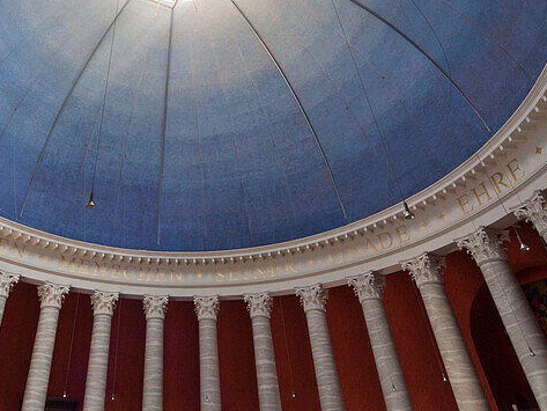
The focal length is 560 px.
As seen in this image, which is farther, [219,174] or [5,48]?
[219,174]

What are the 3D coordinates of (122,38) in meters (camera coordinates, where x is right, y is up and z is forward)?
(-6.23, 6.83, 21.60)

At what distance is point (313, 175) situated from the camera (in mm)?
24277

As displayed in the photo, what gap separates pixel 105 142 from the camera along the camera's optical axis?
75.5ft

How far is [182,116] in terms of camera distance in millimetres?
23893

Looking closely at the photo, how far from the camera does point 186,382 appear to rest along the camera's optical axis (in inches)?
949

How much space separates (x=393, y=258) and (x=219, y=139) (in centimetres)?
863

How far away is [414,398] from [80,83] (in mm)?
16982

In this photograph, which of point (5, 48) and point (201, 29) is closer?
point (5, 48)

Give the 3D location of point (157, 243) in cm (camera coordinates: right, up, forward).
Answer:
(-520, -164, 2458)

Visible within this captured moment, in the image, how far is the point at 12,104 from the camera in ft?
65.9

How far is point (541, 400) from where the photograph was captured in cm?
1602

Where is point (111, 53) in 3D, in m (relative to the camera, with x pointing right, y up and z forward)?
(-6.67, 6.22, 21.63)

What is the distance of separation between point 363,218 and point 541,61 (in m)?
8.20

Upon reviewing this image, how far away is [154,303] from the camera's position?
72.5 ft

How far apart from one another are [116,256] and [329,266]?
8204 millimetres

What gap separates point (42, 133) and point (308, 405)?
591 inches

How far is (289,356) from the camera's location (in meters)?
24.6

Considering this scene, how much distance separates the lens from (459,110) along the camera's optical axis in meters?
20.4

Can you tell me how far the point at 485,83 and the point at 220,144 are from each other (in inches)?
414
